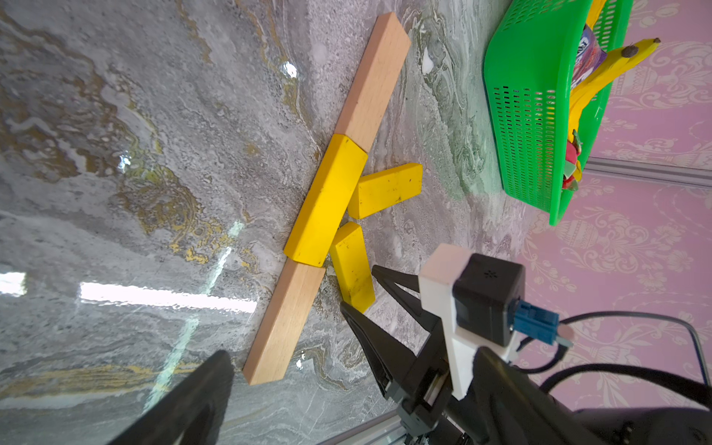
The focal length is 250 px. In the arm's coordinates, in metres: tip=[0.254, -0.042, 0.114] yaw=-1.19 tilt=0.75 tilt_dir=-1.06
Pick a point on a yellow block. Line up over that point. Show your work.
Yellow block: pixel (327, 201)
Going straight down, the gripper lands at: (247, 255)
Error right in the image ≈ 0.056 m
Error up in the image ≈ 0.026 m
Image right, in the arm's axes = (cos(yaw), sin(yaw)) = (cos(-1.19), sin(-1.19)) = (0.372, -0.928)
Image up, in the arm's axes = (-sin(yaw), cos(yaw)) = (0.928, 0.372)
Move = error right × image right + error up × image up = 0.056 × (0.372, -0.928) + 0.026 × (0.928, 0.372) = (0.045, -0.042) m
Target = tip + move = (0.254, -0.042) + (0.045, -0.042) = (0.299, -0.084) m
Length of the move = √(0.045² + (-0.042)²) = 0.062 m
Already lined up (within 0.02 m)? 0.062 ≥ 0.02, so no
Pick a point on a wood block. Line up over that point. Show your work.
Wood block: pixel (375, 77)
Going straight down, the gripper lands at: (247, 255)
Error right in the image ≈ 0.103 m
Error up in the image ≈ 0.104 m
Image right, in the arm's axes = (cos(yaw), sin(yaw)) = (cos(-1.19), sin(-1.19)) = (0.372, -0.928)
Image up, in the arm's axes = (-sin(yaw), cos(yaw)) = (0.928, 0.372)
Move = error right × image right + error up × image up = 0.103 × (0.372, -0.928) + 0.104 × (0.928, 0.372) = (0.135, -0.057) m
Target = tip + move = (0.254, -0.042) + (0.135, -0.057) = (0.389, -0.099) m
Length of the move = √(0.135² + (-0.057)²) = 0.147 m
Already lined up (within 0.02 m)? 0.147 ≥ 0.02, so no
